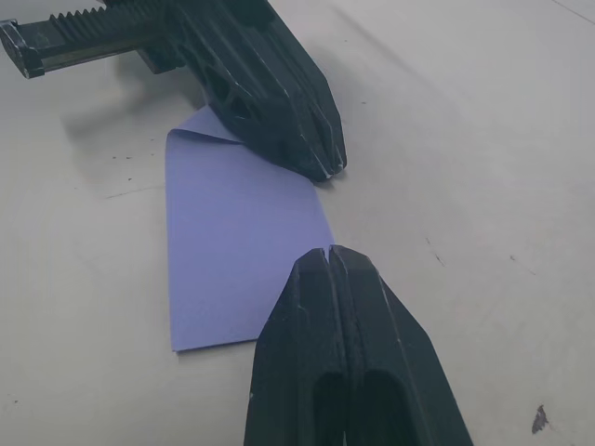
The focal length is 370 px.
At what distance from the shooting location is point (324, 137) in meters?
0.118

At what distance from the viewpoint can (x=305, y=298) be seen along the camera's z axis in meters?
0.070

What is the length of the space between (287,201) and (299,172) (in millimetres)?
13

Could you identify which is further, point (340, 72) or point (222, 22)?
point (340, 72)

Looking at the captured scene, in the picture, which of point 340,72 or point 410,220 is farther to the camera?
point 340,72

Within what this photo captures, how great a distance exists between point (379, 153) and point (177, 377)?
0.333 ft

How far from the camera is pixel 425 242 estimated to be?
0.118 meters

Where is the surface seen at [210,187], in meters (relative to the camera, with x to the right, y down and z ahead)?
(-0.027, -0.011, 0.115)

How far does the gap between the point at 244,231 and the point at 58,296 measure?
0.169 feet

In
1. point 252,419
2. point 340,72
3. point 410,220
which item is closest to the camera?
point 252,419

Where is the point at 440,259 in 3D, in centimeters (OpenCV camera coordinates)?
(4.5, 1.2, 11.5)

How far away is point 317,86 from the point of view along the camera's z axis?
11.8 centimetres

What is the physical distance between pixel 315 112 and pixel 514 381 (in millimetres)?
95

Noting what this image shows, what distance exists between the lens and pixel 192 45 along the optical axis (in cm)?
11.6

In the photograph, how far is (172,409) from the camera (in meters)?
0.083

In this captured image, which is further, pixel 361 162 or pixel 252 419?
pixel 361 162

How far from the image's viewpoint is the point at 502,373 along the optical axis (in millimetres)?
96

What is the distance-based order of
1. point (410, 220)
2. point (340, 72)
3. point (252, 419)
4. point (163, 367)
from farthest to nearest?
point (340, 72), point (410, 220), point (163, 367), point (252, 419)

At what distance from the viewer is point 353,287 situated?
7.2cm

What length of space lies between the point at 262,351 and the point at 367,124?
10.8 centimetres

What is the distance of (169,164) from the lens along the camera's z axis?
0.119m

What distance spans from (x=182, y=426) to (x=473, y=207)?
4.43 inches

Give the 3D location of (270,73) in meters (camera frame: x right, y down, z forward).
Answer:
(-0.008, -0.044, 0.108)
